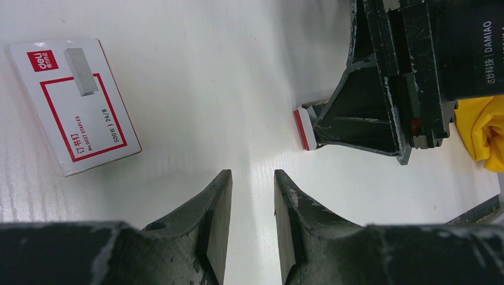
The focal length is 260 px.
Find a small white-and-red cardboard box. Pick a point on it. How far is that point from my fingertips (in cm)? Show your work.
Where the fingertips would meet: at (252, 175), depth ≈ 14.9 cm
Small white-and-red cardboard box: at (74, 104), depth ≈ 13.2 cm
Forward = object depth - fingertip depth = 13.2 - 14.9 = -1.7 cm
Right of the fingertips ≈ -9.2 cm
Down from the fingertips ≈ -3.9 cm
Distance = √(forward² + right² + down²) = √((-1.7)² + (-9.2)² + (-3.9)²) = 10.1 cm
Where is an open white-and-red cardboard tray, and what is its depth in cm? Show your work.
Position in the image: (303, 127)
Opposite edges: (299, 107), (311, 149)
Span in the image = √((311 - 299)² + (149 - 107)²) = 44 px
Physical span ≈ 4.0 cm
Depth = focal length · physical span / span in the image = 260 · 4.0 / 44 = 23.6 cm
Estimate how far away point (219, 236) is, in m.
0.094
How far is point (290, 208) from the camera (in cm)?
8.8
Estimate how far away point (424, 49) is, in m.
0.122
